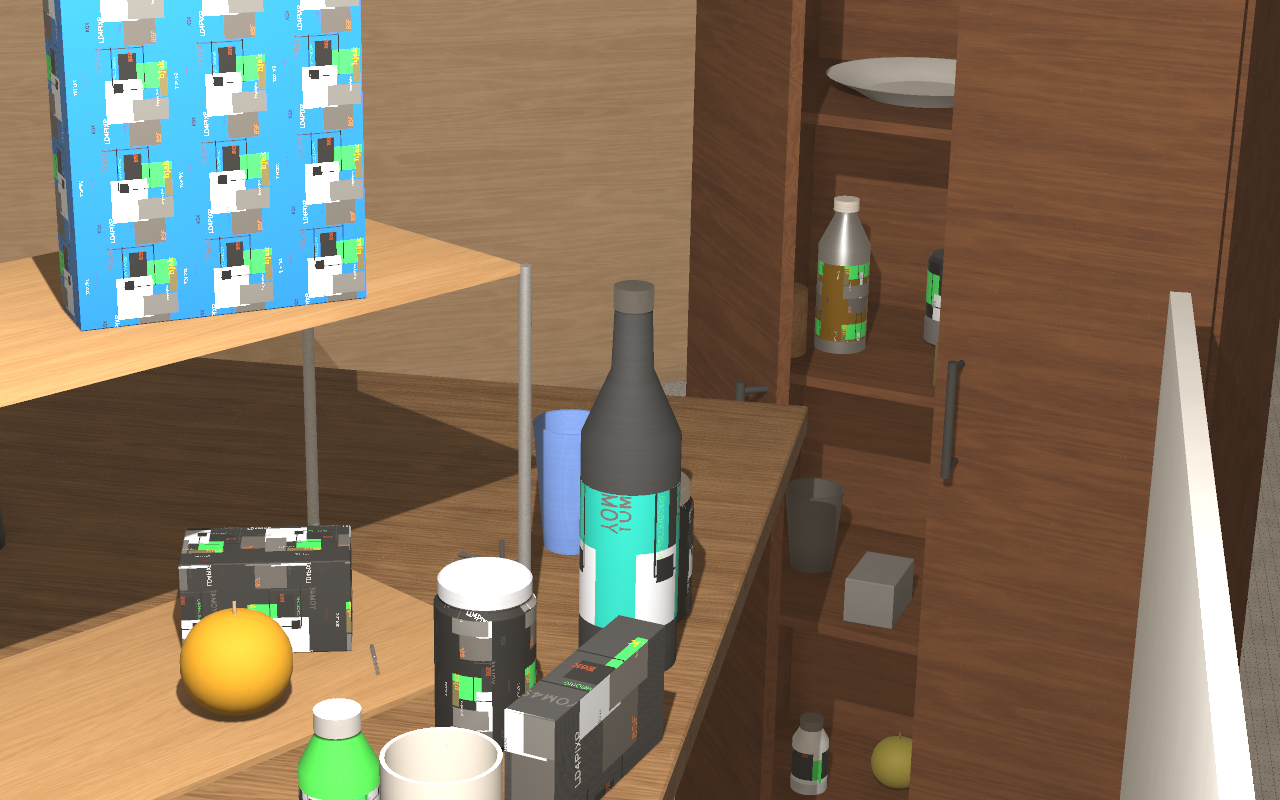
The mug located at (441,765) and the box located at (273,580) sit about 0.30m from each other.
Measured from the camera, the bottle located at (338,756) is 1.42m away.
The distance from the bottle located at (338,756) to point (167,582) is 0.54m.
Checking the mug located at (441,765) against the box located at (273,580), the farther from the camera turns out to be the box.
